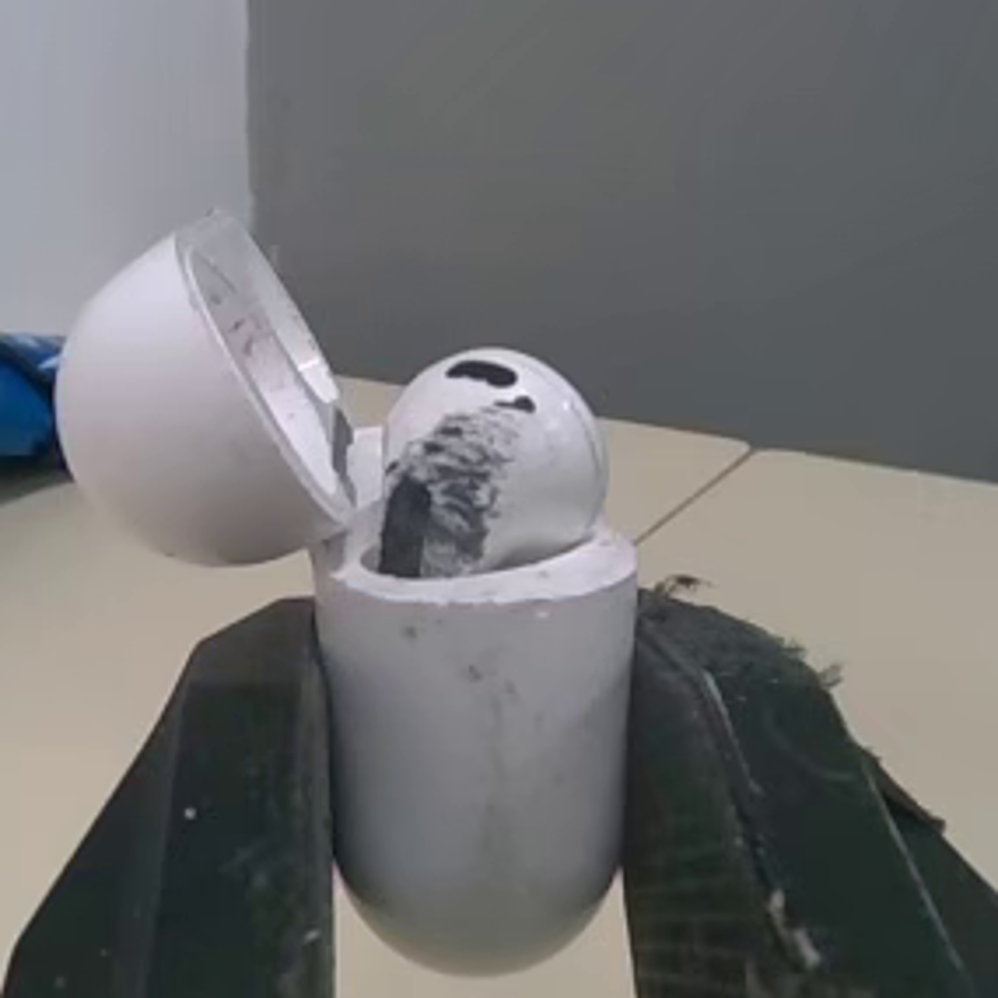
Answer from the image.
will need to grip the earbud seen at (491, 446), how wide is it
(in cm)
Best guess: 1.3cm.
